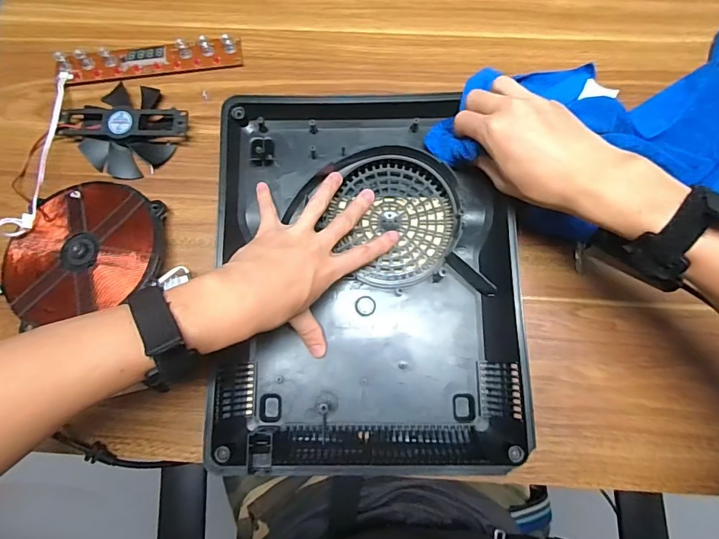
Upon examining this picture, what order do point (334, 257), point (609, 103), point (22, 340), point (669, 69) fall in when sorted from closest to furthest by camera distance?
point (22, 340) → point (334, 257) → point (609, 103) → point (669, 69)

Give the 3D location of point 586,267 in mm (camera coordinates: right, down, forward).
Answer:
(225, -1, 435)

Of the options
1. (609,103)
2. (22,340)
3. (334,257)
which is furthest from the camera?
(609,103)

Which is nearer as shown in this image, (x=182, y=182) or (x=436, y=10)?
(x=182, y=182)

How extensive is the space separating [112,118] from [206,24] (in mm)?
159

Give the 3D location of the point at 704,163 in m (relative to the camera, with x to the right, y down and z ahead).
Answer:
(0.347, -0.106, 0.446)

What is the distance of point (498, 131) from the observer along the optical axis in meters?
0.340

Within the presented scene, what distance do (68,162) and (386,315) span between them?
0.371 meters

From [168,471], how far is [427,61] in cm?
55.6

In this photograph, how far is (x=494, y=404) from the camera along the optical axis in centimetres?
40.0

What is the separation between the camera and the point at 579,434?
0.419 metres

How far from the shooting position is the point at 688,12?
0.489 m

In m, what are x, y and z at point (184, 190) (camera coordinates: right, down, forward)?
(-0.187, -0.085, 0.460)

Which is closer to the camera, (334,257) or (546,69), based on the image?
(334,257)

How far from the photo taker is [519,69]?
48.2 cm

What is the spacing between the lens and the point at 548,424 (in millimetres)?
422

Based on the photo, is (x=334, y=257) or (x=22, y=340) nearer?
(x=22, y=340)

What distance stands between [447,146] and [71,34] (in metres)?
0.437

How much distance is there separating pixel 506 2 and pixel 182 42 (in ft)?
1.207

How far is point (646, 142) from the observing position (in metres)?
0.438

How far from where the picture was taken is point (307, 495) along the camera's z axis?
564mm

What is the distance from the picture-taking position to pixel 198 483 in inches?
19.49

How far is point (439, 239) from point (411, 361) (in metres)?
0.121
